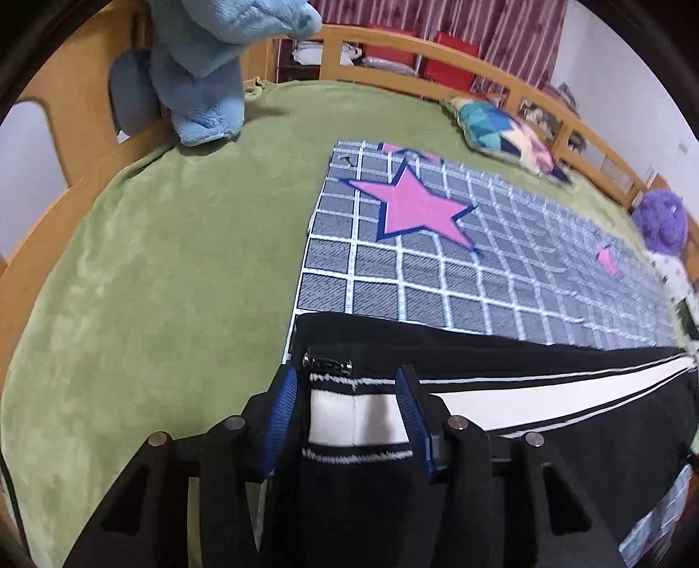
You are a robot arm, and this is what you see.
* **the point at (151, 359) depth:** 16 centimetres
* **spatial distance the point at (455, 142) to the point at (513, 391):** 59 centimetres
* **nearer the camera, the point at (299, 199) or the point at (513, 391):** the point at (513, 391)
